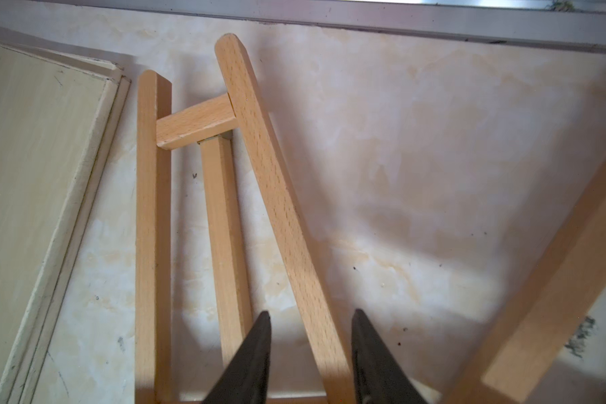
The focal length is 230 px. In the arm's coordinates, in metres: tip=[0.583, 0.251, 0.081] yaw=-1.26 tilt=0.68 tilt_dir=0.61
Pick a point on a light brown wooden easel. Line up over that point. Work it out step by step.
Light brown wooden easel: pixel (511, 344)
Going straight down, the gripper lands at: (320, 308)
Error right in the image ≈ 0.093 m
Error up in the image ≈ -0.012 m
Image right, in the arm's axes = (cos(yaw), sin(yaw)) = (cos(-1.26), sin(-1.26)) = (0.306, -0.952)
Image up, in the arm's axes = (-sin(yaw), cos(yaw)) = (0.952, 0.306)
Move = error right × image right + error up × image up = 0.093 × (0.306, -0.952) + (-0.012) × (0.952, 0.306) = (0.017, -0.092) m
Goal = tip + move = (0.583, 0.251) + (0.017, -0.092) = (0.600, 0.159) m
Distance to move = √(0.017² + (-0.092)²) = 0.094 m
Lined up already (within 0.02 m)? 0.094 ≥ 0.02, so no
